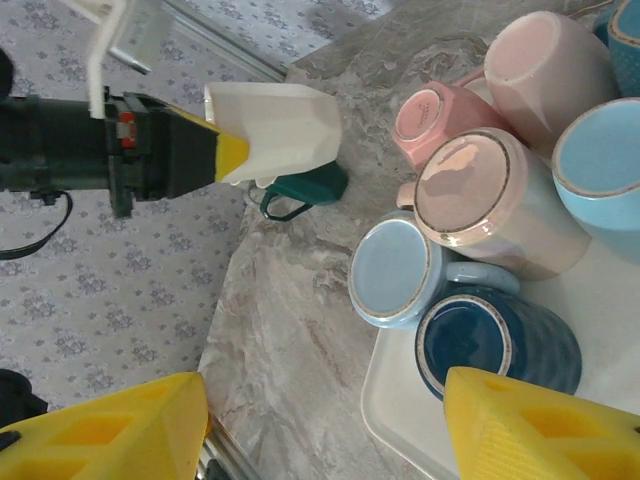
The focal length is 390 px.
1. To stop the dark blue mug at pixel [481, 327] from being pushed sideways into the light blue mug at pixel [596, 154], which side of the dark blue mug at pixel [481, 327] should a stopper go on, left or right, as the camera sees it?
right
2. To crop the dark blue mug at pixel [481, 327] out of this picture while leaving the light blue mug at pixel [596, 154] in, which edge, right or left, should the crop come from?
left
3. Suppose the gripper picks items starting from the bottom of the frame and working up. Which of the dark blue mug at pixel [481, 327] or the light blue mug at pixel [596, 154] does it pick second?
the light blue mug
